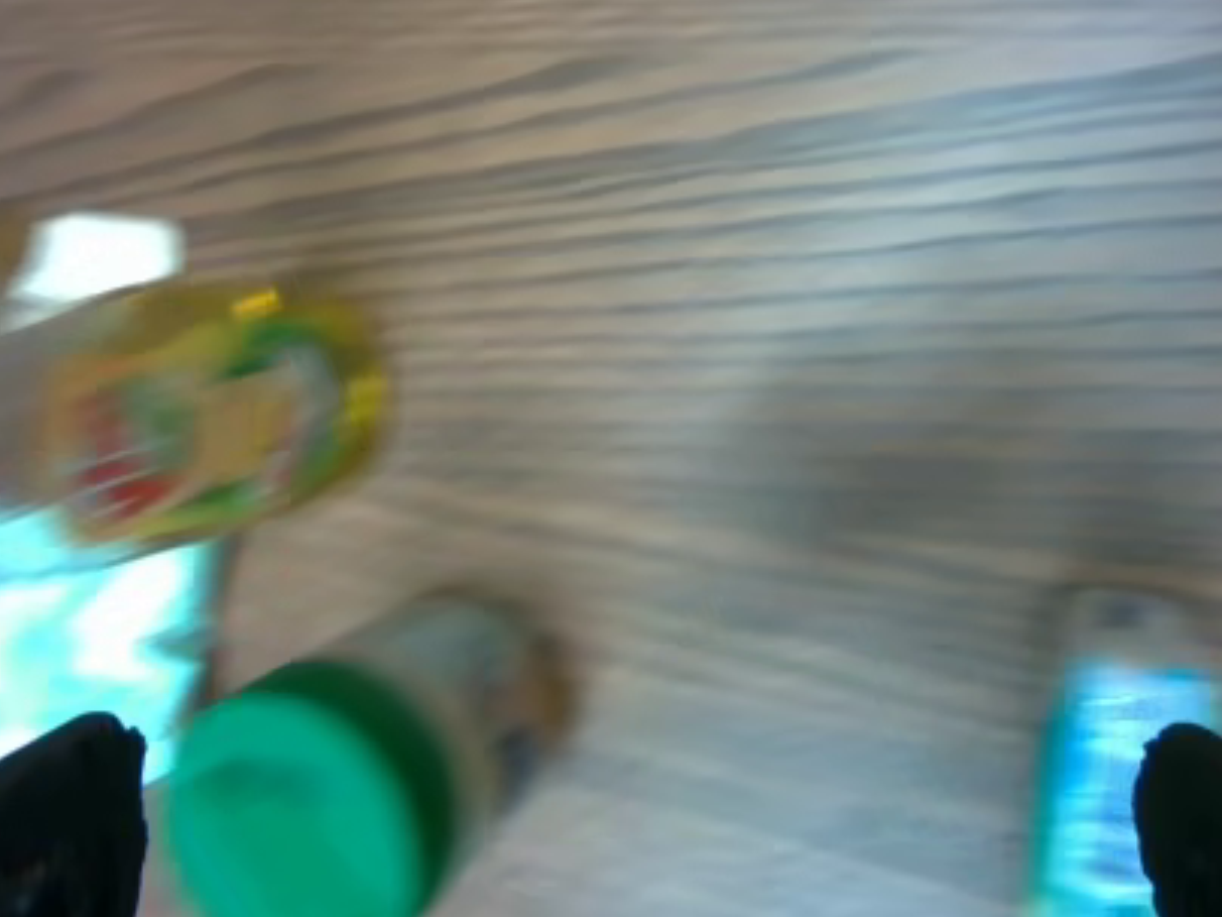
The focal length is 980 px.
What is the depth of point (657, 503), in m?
0.27
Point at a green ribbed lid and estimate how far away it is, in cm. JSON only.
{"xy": [310, 788], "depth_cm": 20.6}
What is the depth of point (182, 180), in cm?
30.2
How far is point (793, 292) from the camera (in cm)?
24.9
